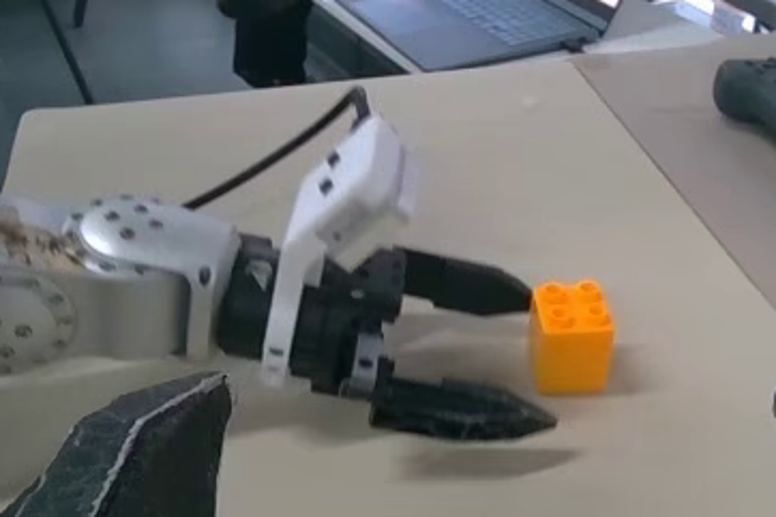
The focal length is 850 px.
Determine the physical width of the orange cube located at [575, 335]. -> ~3.4 cm.
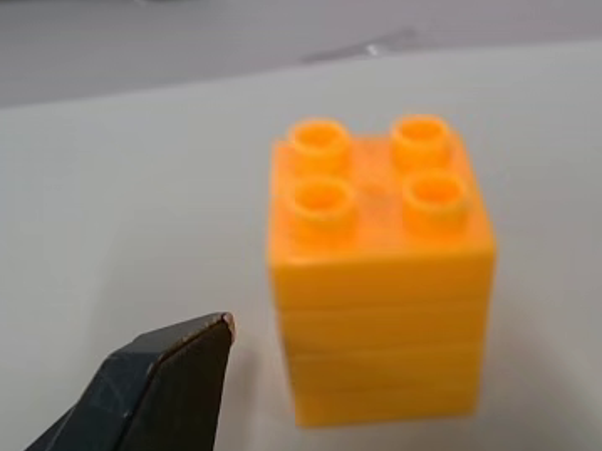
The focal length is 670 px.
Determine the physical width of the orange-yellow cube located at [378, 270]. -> ~3.1 cm.
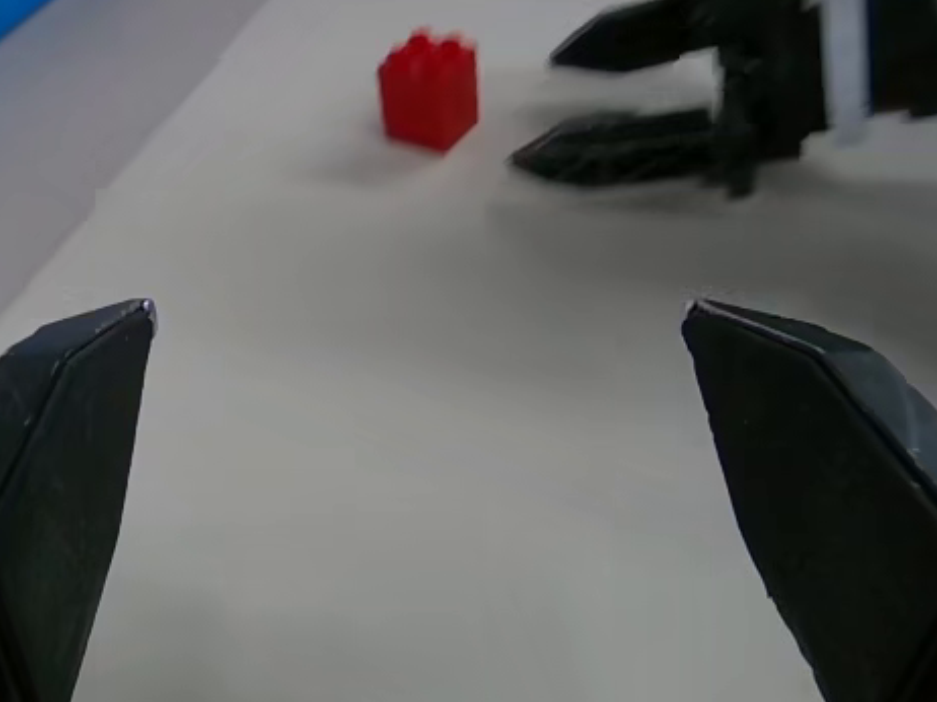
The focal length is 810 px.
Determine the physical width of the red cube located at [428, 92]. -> ~4.1 cm.
